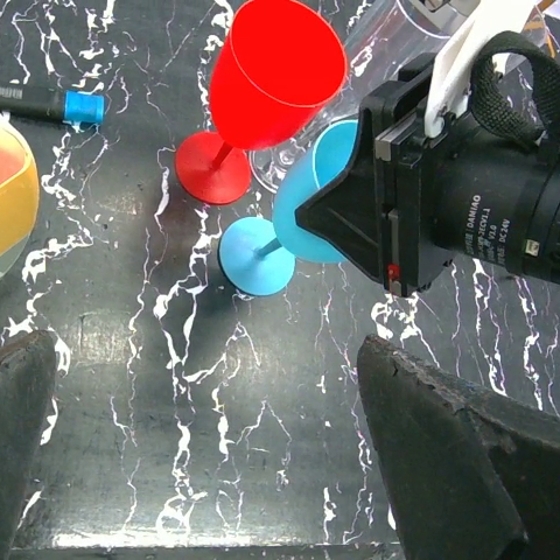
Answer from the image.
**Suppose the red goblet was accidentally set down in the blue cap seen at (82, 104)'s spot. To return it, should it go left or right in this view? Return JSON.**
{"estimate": "right"}

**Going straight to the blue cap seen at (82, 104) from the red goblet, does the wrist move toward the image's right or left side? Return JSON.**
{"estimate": "left"}

